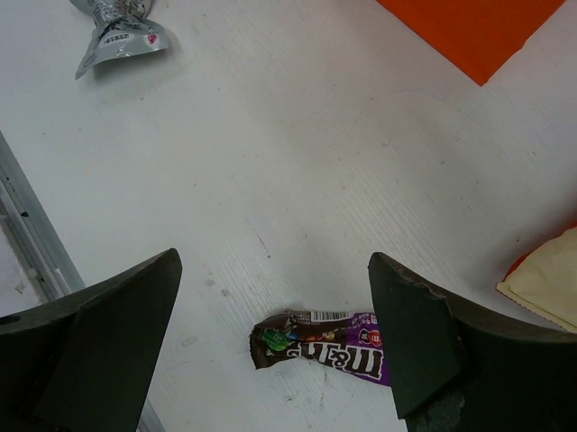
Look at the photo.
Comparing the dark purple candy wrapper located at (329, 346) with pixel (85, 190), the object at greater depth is pixel (85, 190).
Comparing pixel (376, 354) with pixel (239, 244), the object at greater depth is pixel (239, 244).
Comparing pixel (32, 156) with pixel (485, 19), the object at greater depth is pixel (32, 156).
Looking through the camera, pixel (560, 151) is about 26.8 cm away.
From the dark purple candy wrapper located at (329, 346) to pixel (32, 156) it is 32.0 cm.
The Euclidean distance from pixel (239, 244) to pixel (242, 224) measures 1.7 cm.
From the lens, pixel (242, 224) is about 29.7 cm away.
